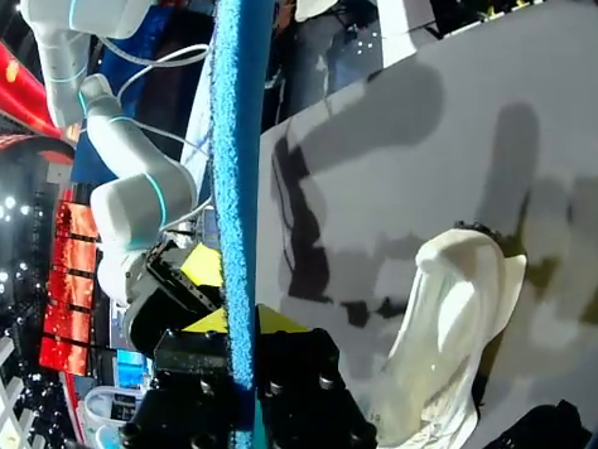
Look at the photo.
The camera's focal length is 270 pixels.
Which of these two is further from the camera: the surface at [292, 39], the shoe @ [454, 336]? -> The surface at [292, 39] is deeper.
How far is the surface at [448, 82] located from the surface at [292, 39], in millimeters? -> Somewhere around 3116 mm.
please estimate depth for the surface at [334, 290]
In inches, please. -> About 17.2 in from the camera.
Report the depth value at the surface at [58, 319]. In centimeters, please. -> The surface at [58, 319] sits about 385.7 cm away.
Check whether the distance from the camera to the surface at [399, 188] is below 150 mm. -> nope
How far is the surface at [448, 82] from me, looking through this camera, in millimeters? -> Roughly 270 mm from the viewpoint.
